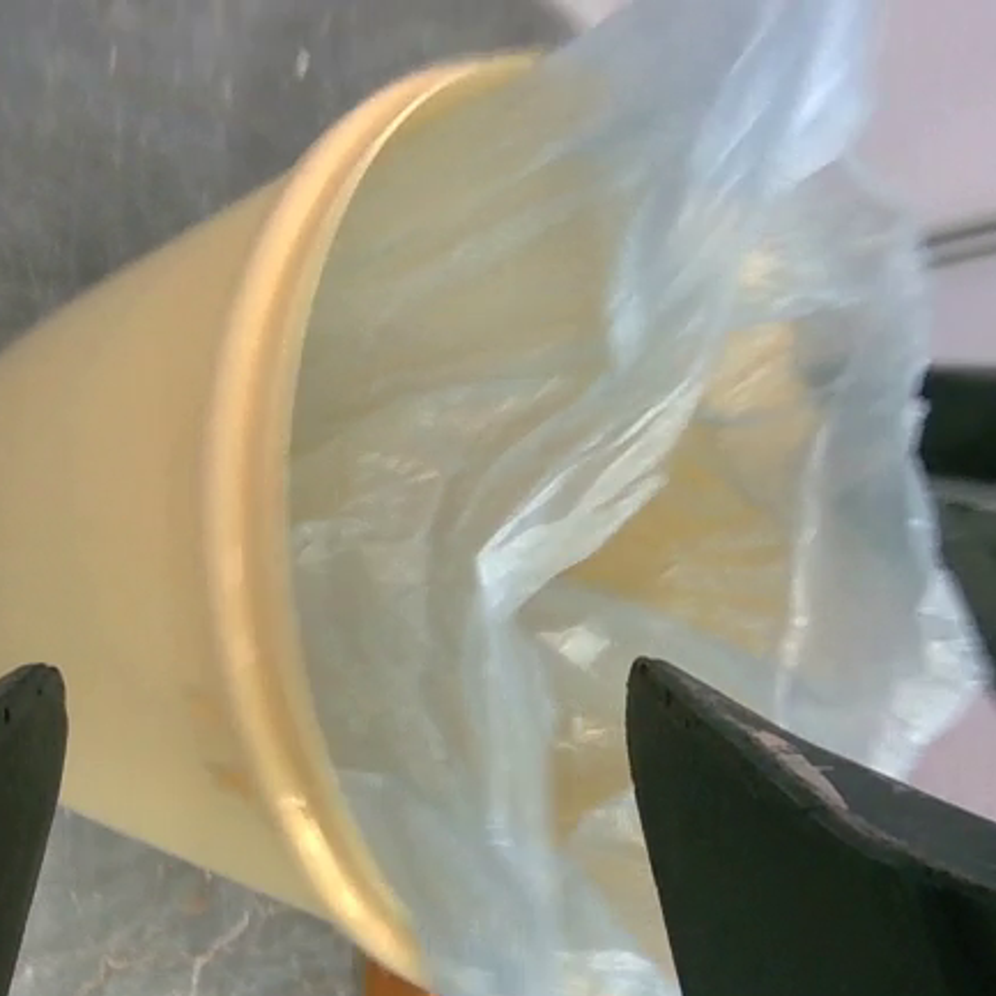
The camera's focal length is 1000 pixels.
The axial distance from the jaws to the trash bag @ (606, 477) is 8 centimetres.
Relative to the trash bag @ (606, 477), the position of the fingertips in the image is lower.
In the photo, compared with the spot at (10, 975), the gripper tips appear higher.
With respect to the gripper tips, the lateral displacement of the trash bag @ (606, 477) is 6 centimetres right.
